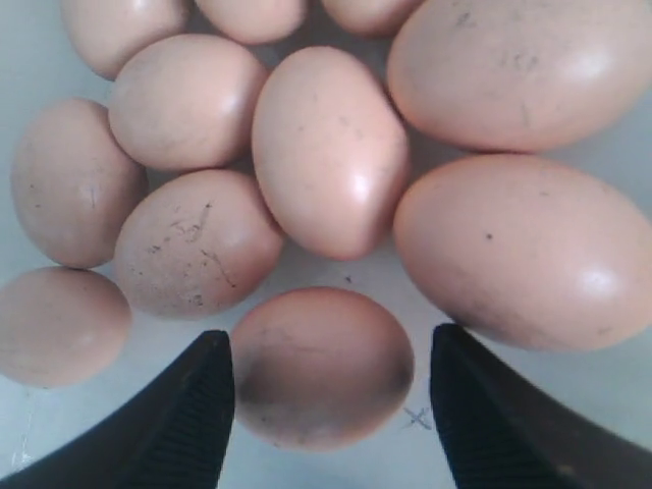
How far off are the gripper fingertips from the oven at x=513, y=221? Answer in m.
I don't see the oven anywhere in the frame.
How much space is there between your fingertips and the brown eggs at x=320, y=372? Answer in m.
0.009 metres
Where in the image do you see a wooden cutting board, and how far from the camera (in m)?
The camera can't see the wooden cutting board from here.
